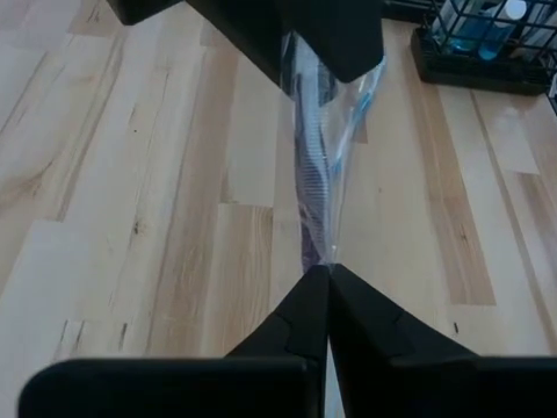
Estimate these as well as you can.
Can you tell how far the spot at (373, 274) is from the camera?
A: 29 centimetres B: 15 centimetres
A
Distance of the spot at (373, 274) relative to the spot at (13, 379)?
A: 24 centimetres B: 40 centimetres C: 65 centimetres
A
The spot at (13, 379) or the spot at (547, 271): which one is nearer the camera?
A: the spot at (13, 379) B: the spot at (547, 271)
A
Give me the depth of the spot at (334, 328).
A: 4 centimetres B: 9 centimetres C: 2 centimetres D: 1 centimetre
B
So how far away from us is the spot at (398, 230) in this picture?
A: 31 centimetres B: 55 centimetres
A
